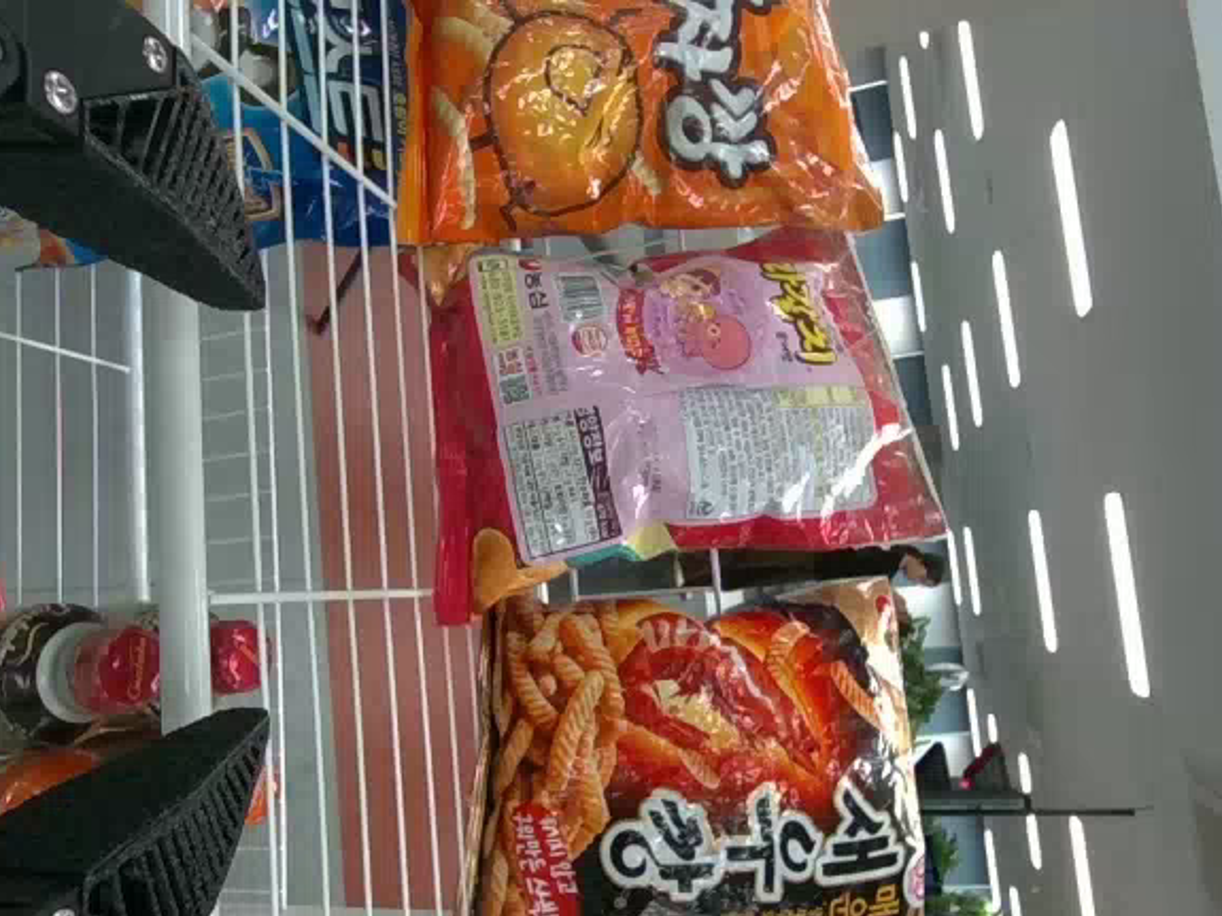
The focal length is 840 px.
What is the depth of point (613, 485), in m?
0.337
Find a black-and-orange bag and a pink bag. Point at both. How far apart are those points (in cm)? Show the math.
Black-and-orange bag: at (702, 774), depth ≈ 34.7 cm
Pink bag: at (649, 404), depth ≈ 34.5 cm
Offset in the image plane ≈ 15.5 cm
Depth offset = 34.7 - 34.5 = 0.2 cm
Total distance = √(offset in the image plane² + depth offset²) = √(15.5² + 0.2²) = 15.5 cm
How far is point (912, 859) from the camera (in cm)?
37.1
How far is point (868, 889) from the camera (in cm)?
36.1
